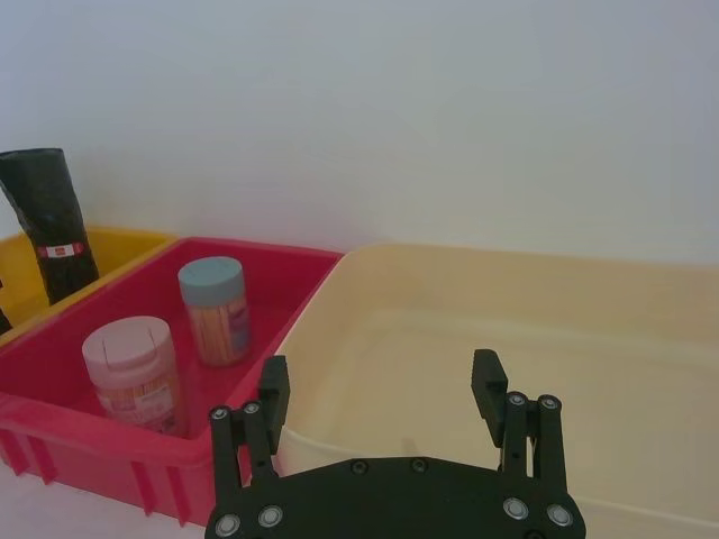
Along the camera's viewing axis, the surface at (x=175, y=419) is 29 cm out.
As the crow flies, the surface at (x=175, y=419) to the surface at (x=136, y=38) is 33 cm.
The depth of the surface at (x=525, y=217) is 38 cm.
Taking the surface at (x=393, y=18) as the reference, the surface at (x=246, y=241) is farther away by 10 cm.
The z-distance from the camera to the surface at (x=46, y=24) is 40 cm.
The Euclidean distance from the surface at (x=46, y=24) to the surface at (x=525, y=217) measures 47 cm.
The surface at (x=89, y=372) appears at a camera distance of 25 cm.
